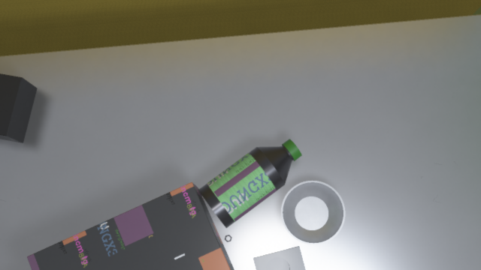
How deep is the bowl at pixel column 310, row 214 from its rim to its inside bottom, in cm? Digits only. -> 2.2
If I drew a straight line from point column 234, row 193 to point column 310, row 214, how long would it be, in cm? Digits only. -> 12.8
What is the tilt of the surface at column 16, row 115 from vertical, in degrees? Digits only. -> 0
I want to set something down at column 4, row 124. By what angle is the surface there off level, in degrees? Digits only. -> 1
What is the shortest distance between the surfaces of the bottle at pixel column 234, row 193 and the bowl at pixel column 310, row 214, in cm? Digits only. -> 1.1
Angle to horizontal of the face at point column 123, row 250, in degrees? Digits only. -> 0
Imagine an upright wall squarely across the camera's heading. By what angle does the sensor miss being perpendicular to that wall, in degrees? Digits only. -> 11
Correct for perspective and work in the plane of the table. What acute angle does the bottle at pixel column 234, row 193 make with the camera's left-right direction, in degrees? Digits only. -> 37
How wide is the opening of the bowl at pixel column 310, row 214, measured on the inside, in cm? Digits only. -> 8.5
